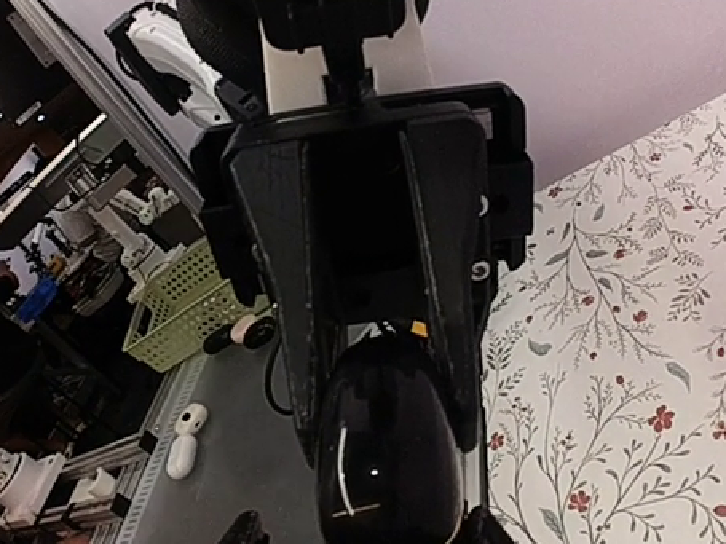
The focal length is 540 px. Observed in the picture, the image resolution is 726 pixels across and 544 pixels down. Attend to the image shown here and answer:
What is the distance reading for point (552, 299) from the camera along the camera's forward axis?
469 millimetres

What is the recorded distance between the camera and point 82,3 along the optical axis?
0.578m

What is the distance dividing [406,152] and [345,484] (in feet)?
0.273

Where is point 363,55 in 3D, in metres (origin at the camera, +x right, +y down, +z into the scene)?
(0.000, -0.058, 0.139)

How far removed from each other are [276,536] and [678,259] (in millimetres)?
426

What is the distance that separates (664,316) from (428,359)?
1.159 feet

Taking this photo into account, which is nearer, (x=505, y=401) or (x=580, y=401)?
(x=580, y=401)

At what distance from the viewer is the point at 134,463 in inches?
28.73

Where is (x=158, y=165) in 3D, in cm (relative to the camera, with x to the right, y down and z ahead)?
(-27.4, -14.2, 68.5)

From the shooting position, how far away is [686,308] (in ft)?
1.191

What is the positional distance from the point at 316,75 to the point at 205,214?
0.054 m

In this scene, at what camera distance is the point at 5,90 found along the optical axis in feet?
2.249

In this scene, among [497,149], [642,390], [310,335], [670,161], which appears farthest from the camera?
[670,161]

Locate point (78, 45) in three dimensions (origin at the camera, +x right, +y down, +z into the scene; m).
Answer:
(-0.371, -0.294, 0.602)

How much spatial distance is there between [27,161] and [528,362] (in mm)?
4113

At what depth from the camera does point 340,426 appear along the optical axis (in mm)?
82

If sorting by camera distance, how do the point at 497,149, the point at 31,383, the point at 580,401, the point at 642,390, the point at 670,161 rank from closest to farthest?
the point at 497,149, the point at 642,390, the point at 580,401, the point at 670,161, the point at 31,383

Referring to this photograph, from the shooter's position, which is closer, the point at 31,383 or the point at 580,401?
the point at 580,401

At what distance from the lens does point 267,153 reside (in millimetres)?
134

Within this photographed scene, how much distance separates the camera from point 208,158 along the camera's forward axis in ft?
0.504

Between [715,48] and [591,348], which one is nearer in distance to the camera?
[591,348]

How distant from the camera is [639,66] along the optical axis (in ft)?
1.832

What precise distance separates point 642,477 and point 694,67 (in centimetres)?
50.5
